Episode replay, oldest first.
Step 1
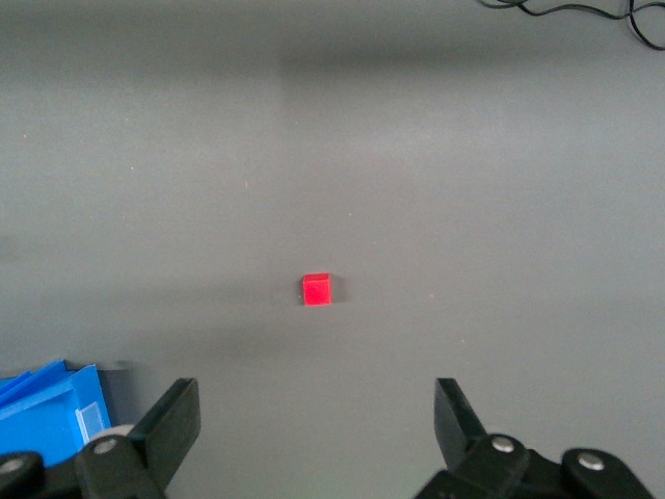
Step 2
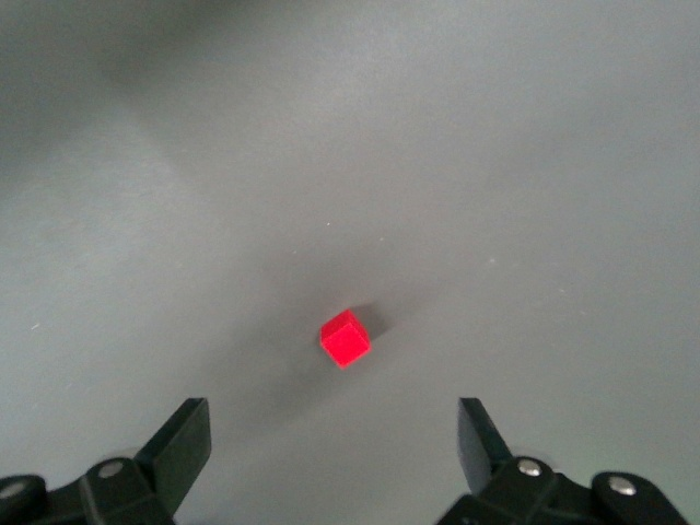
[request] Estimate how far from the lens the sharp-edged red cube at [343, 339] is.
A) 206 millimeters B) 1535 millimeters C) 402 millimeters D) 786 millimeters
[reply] C
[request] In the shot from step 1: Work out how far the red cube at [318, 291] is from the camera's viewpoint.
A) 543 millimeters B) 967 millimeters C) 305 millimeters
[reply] A
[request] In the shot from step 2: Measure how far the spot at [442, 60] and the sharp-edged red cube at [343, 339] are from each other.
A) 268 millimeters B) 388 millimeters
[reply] A
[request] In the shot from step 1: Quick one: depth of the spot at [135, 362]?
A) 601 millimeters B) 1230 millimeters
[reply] A
